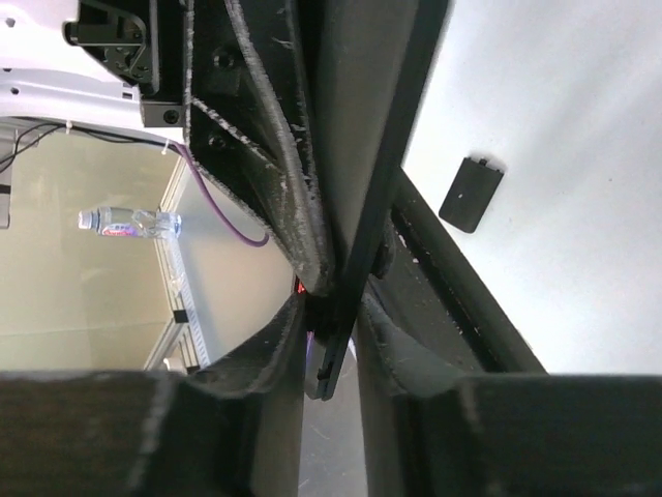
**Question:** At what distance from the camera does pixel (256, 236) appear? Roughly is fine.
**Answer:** about 61 centimeters

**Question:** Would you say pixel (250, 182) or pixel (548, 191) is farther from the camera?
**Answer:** pixel (548, 191)

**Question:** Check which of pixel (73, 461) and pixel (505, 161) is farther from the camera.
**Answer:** pixel (505, 161)

